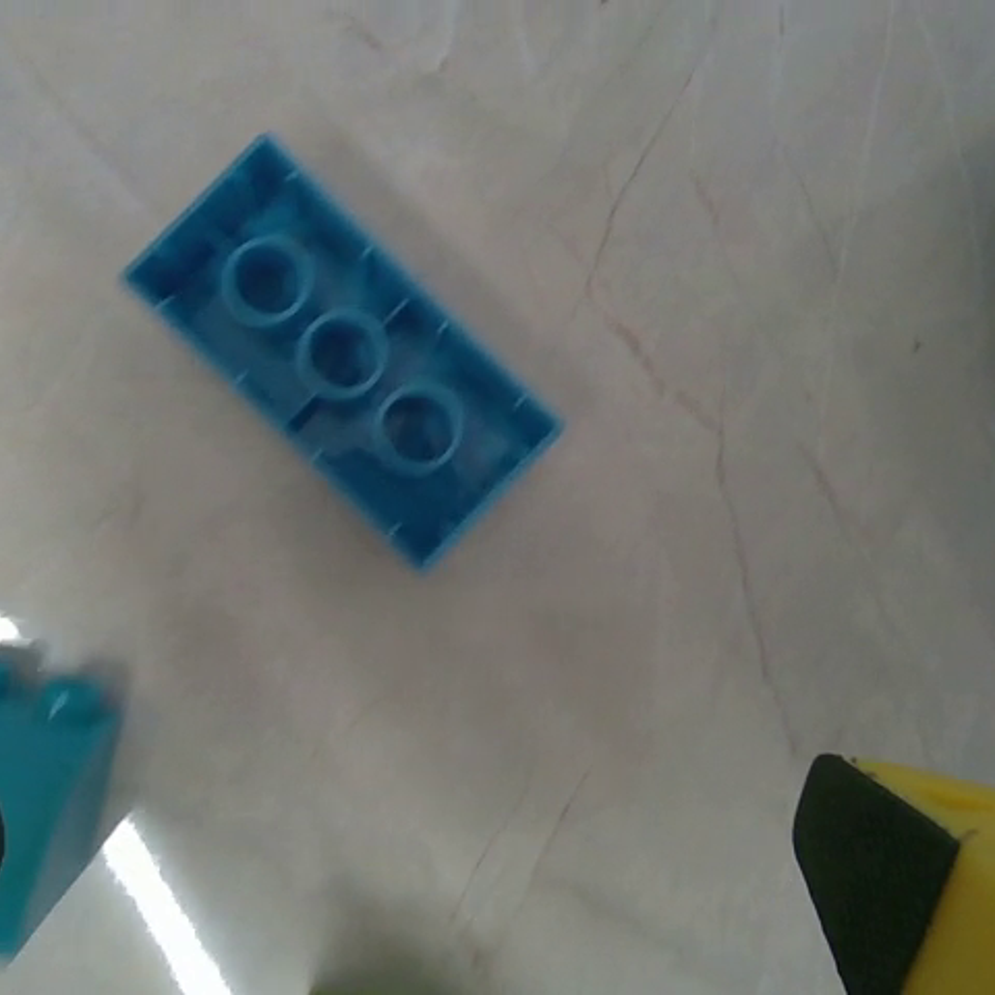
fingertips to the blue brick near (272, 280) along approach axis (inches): 2.4
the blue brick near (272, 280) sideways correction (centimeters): left 1.9
